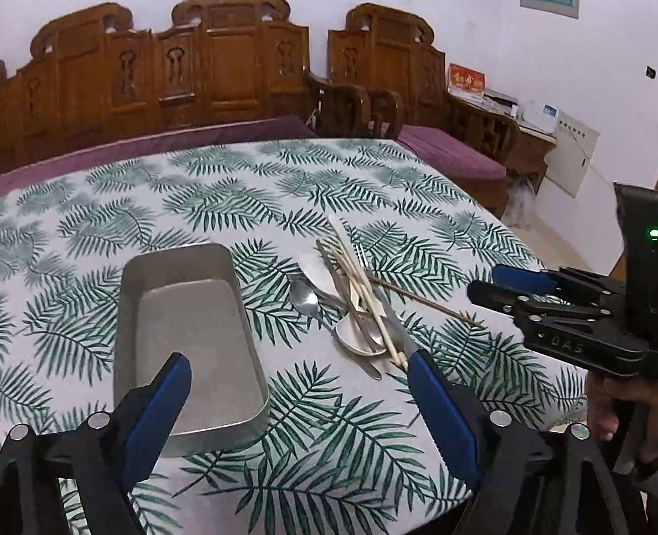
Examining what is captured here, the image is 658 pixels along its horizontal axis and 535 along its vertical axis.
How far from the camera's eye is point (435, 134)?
1422mm

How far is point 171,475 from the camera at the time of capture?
0.624 ft

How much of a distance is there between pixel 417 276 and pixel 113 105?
1366mm

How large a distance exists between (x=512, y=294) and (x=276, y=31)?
1.455m

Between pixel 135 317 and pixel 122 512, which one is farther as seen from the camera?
pixel 135 317

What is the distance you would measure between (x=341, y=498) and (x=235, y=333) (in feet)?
0.634

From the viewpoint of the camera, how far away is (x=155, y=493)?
0.570 feet

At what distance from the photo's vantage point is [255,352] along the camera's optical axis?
0.892 ft

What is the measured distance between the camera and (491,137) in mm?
1298

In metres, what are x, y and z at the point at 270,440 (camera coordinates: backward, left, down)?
(-0.233, 0.046, 0.146)

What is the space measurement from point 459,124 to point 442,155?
56.4cm

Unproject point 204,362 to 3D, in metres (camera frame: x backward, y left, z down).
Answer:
(-0.277, 0.119, 0.092)

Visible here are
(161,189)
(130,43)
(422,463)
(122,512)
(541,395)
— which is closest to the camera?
(122,512)

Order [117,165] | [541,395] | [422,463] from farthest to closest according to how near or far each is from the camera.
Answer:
1. [117,165]
2. [541,395]
3. [422,463]

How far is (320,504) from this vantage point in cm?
19.6

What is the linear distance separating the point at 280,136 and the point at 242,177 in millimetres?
626

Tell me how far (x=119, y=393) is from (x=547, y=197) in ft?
7.029

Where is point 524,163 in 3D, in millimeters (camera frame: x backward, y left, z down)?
(-1450, -1111, -578)

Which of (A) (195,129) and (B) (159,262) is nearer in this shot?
(B) (159,262)

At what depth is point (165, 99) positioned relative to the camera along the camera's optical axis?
3.497ft

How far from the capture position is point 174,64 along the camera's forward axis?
39.93 inches

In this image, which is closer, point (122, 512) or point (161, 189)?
point (122, 512)

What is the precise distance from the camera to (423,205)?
1.905 feet
